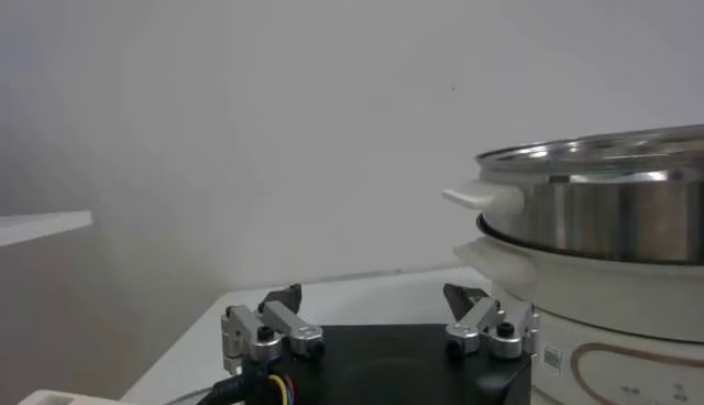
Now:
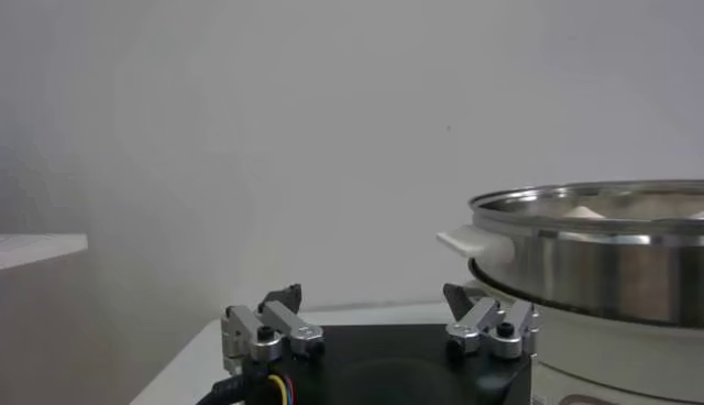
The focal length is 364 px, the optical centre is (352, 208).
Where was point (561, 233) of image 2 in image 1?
[572, 177]
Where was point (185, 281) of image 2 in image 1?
[193, 258]
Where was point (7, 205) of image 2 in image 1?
[12, 190]
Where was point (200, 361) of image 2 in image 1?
[212, 334]
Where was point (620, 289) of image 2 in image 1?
[636, 231]
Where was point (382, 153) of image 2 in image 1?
[384, 119]
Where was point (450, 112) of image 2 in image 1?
[453, 72]
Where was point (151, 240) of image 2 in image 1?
[156, 219]
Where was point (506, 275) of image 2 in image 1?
[515, 226]
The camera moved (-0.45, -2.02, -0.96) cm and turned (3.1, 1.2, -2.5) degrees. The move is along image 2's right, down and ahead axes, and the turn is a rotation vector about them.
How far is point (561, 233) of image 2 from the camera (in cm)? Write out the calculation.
In image 1: (572, 177)
Lens distortion: small
Without the rotation = (572, 177) rotated by (-3.1, -1.2, 2.5) degrees = (562, 206)
Disparity in y = 206 - 233 = -27 px
Pixels from centre = 206 - 208 = -2 px
Depth = (focal length * move down - pixels from centre * move ahead) / disparity = (364 * (-2.02) - (-2) * (-0.96)) / (-27) = (-735.28 - 1.92) / (-27) = -737.2 / (-27) = 27.3 cm
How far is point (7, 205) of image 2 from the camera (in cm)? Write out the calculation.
In image 1: (12, 190)
Lens distortion: small
Without the rotation = (12, 190) rotated by (-3.1, -1.2, 2.5) degrees = (-1, 194)
Disparity in y = 194 - 205 = -11 px
Pixels from centre = 194 - 208 = -14 px
Depth = (focal length * move down - pixels from centre * move ahead) / disparity = (364 * (-2.02) - (-14) * (-0.96)) / (-11) = (-735.28 - 13.44) / (-11) = -748.72 / (-11) = 68.1 cm
